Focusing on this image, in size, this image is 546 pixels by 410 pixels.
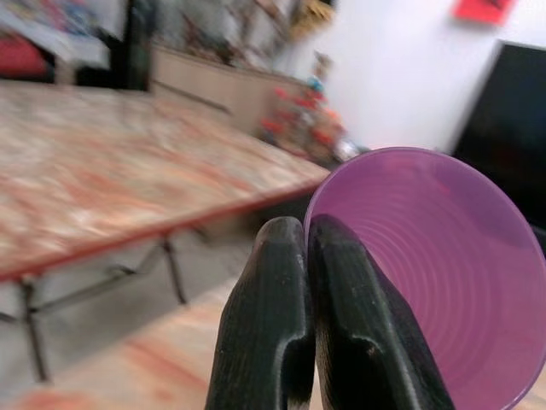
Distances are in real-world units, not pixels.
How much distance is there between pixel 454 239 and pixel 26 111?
0.962 metres

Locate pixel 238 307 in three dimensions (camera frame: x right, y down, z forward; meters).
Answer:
(-0.007, 0.019, 0.064)

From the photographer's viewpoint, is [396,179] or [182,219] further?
[182,219]

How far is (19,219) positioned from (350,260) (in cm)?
46.9

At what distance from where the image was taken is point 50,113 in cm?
82.8

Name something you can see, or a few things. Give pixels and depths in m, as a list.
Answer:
- purple plastic cup [431, 273]: 0.130 m

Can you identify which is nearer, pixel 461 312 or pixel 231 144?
pixel 461 312

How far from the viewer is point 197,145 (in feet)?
2.926

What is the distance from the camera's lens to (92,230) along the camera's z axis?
431 millimetres

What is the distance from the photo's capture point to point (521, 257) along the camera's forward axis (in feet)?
0.353

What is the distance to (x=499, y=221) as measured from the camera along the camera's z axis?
0.369 ft

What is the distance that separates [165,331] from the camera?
12.25 inches

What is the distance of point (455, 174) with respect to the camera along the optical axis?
0.115m

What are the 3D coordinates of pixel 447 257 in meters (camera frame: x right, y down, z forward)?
(0.062, 0.020, 0.127)

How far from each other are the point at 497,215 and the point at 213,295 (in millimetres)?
310

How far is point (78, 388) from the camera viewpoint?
0.246 meters

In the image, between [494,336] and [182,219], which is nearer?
[494,336]

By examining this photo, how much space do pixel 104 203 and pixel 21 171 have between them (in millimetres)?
145
